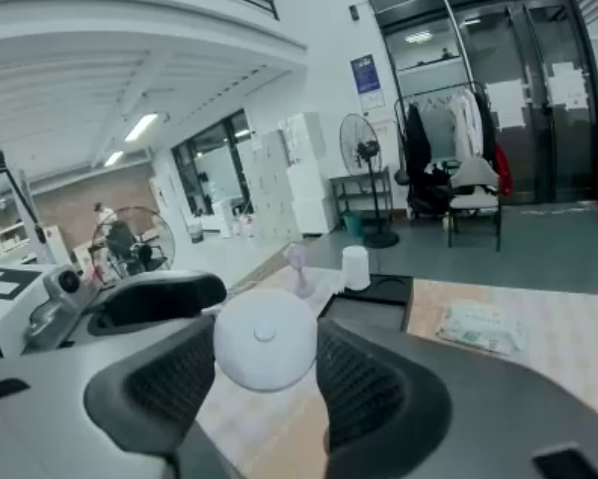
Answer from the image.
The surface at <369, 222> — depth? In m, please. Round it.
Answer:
3.03 m
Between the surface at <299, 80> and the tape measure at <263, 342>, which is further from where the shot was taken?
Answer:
the surface at <299, 80>
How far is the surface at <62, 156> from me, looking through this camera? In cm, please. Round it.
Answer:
310 cm
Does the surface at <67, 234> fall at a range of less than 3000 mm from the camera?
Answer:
no
